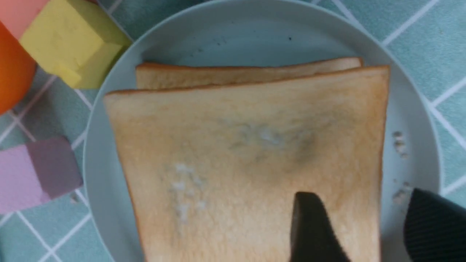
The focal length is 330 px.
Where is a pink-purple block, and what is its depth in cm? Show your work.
Location: (36, 175)
Edges: (25, 143), (43, 203)
Apparent size = √((43 - 25)² + (203 - 143)²) = 63 px
True size ≈ 3.3 cm
Distance = focal length · true size / apparent size = 330 · 3.3 / 63 = 17.3 cm
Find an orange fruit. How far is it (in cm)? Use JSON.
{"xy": [11, 72], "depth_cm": 17.5}
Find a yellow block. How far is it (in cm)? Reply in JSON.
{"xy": [72, 39], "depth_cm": 14.9}
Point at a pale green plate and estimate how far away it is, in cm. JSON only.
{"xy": [255, 36], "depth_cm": 17.5}
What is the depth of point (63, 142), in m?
0.20
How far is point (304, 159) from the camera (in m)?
0.14
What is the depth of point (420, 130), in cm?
16.2
